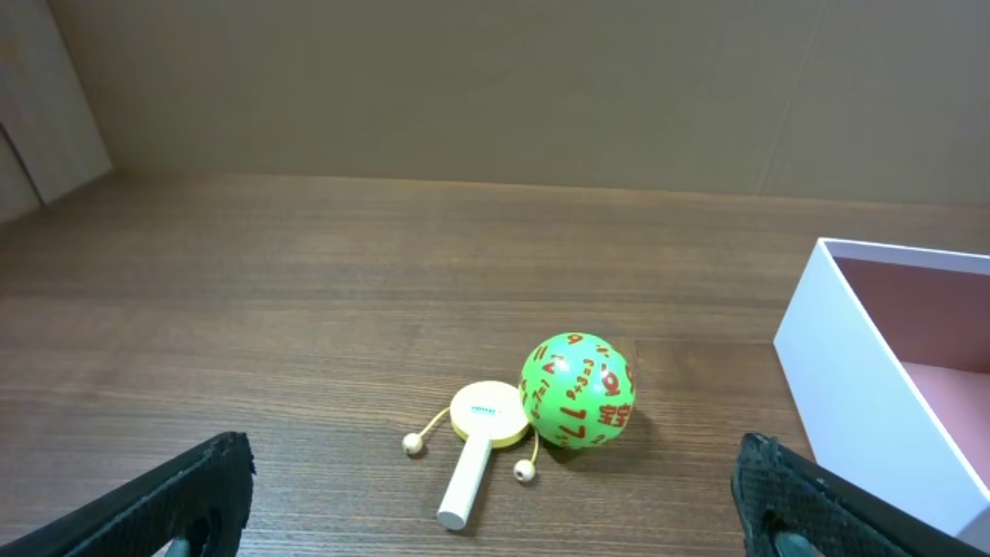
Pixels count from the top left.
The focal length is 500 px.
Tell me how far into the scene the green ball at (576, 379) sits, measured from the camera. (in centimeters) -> approx. 26.3 cm
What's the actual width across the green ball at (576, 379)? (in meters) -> approx. 0.061 m
